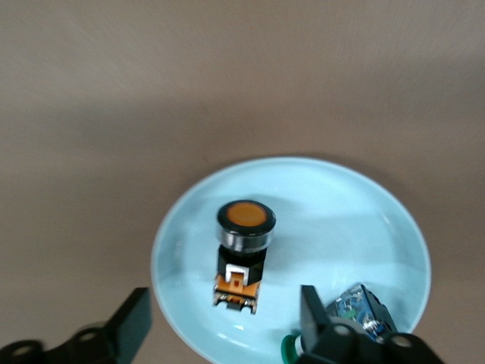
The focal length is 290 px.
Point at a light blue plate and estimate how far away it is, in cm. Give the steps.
Position in the image: (344, 233)
Edge pixels: (155, 289), (416, 225)
Apparent size = sqrt((416 - 155)**2 + (289 - 225)**2) = 269 px
Physical size ~ 18.0 cm
Distance = focal length * physical size / apparent size = 290 * 18.0 / 269 = 19.4 cm
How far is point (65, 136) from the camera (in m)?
0.201
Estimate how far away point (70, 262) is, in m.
0.239
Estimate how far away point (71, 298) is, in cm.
25.2
